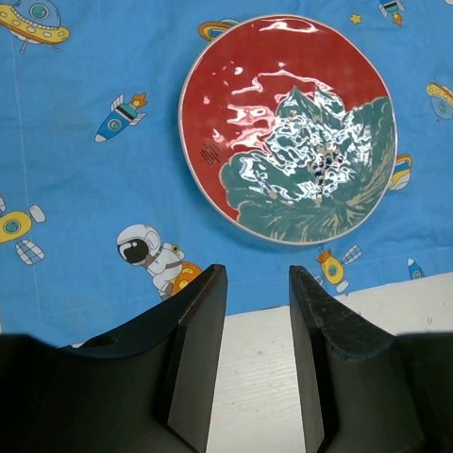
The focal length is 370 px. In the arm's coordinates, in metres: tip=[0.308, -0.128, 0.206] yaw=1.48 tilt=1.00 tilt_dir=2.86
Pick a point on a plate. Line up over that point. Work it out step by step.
Plate: pixel (287, 118)
Spot straight below the gripper: (201, 266)
Error right in the image ≈ 0.078 m
Error up in the image ≈ 0.142 m
Image right, in the arm's axes = (cos(yaw), sin(yaw)) = (cos(1.48), sin(1.48)) = (0.091, 0.996)
Image up, in the arm's axes = (-sin(yaw), cos(yaw)) = (-0.996, 0.091)
Move = error right × image right + error up × image up = 0.078 × (0.091, 0.996) + 0.142 × (-0.996, 0.091) = (-0.134, 0.091) m
New position = tip + move = (0.308, -0.128) + (-0.134, 0.091) = (0.174, -0.037) m
Length of the move = √((-0.134)² + 0.091²) = 0.162 m
Lined up to begin with (within 0.02 m)? 0.162 ≥ 0.02, so no
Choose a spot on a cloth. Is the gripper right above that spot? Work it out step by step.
Cloth: pixel (104, 226)
Spot straight below the gripper: (201, 266)
Error right in the image ≈ -0.082 m
Error up in the image ≈ 0.034 m
Image right, in the arm's axes = (cos(yaw), sin(yaw)) = (cos(1.48), sin(1.48)) = (0.091, 0.996)
Image up, in the arm's axes = (-sin(yaw), cos(yaw)) = (-0.996, 0.091)
Move = error right × image right + error up × image up = -0.082 × (0.091, 0.996) + 0.034 × (-0.996, 0.091) = (-0.041, -0.079) m
New position = tip + move = (0.308, -0.128) + (-0.041, -0.079) = (0.267, -0.207) m
Length of the move = √((-0.041)² + (-0.079)²) = 0.089 m
Lined up (within 0.02 m)? 0.089 ≥ 0.02, so no
